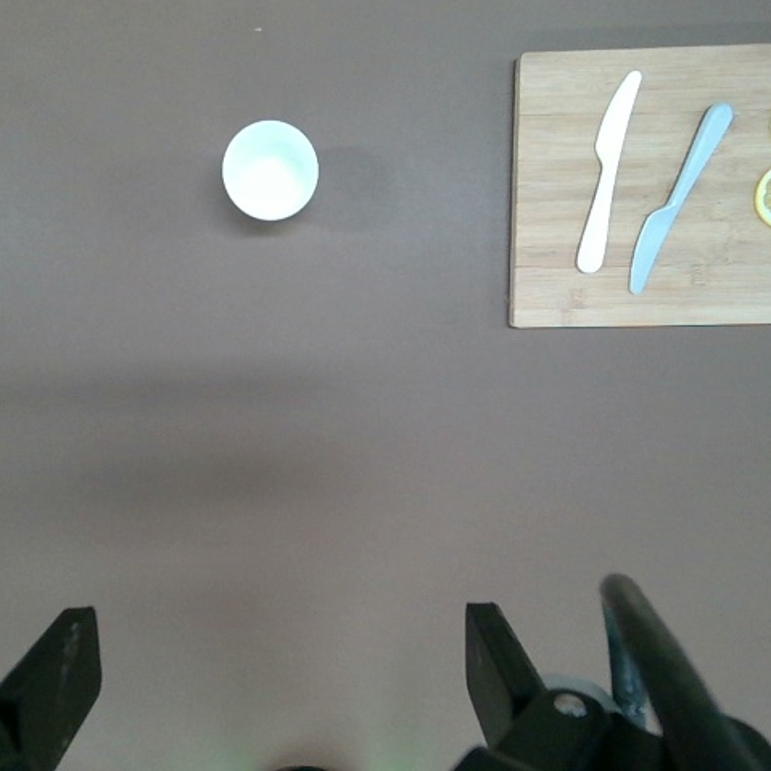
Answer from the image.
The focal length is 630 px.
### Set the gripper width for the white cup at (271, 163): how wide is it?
Roughly 0.077 metres.

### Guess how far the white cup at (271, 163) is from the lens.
0.535 metres, roughly.

